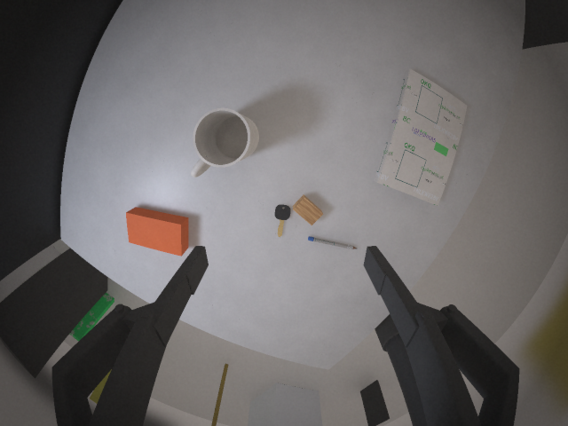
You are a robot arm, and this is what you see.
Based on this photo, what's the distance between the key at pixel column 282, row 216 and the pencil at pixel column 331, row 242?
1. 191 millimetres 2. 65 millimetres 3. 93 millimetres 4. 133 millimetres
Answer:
3
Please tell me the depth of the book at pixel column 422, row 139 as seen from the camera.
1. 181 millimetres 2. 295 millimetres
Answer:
2
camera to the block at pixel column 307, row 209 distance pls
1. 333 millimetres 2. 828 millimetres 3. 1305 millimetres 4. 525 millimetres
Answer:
1
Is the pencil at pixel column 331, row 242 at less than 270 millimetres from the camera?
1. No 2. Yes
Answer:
1
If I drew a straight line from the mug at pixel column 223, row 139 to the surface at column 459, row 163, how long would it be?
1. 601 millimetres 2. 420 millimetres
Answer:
2
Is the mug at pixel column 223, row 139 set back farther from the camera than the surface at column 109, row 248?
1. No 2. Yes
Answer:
1
